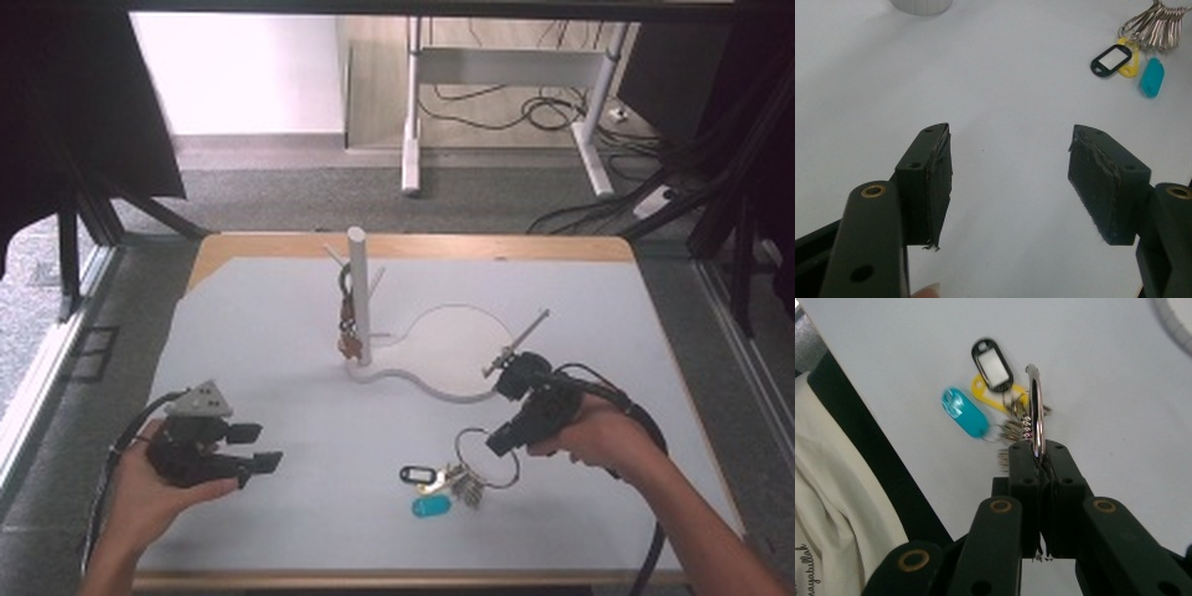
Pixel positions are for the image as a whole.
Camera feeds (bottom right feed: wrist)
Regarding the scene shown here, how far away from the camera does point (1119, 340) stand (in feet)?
0.600

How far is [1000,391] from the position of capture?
0.204 meters

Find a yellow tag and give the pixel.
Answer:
(981, 389)

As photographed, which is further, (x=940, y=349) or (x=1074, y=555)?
(x=940, y=349)

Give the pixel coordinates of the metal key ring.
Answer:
(1035, 412)

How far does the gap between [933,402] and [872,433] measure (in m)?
0.143

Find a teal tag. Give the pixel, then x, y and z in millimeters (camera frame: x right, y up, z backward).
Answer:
(964, 412), at (-22, 27, -213)

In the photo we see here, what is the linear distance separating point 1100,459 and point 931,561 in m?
0.160

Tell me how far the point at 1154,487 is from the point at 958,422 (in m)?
0.151

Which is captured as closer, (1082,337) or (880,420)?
(1082,337)

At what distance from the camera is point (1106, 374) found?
186mm

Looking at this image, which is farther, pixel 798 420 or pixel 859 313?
pixel 798 420

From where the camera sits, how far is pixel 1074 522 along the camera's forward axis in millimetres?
78

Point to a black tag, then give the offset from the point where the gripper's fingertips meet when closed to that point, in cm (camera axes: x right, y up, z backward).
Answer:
(992, 358), offset (-1.7, 7.4, -9.6)

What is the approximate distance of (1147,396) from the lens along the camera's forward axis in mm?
178

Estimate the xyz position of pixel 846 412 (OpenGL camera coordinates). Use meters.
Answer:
(-0.173, 0.040, -0.331)

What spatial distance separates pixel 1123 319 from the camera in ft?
0.596

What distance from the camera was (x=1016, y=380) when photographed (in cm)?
20.6

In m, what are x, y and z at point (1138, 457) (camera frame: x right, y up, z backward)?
(0.101, -0.007, -0.180)

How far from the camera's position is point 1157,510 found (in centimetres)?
17.7

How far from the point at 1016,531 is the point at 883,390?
21.9 cm
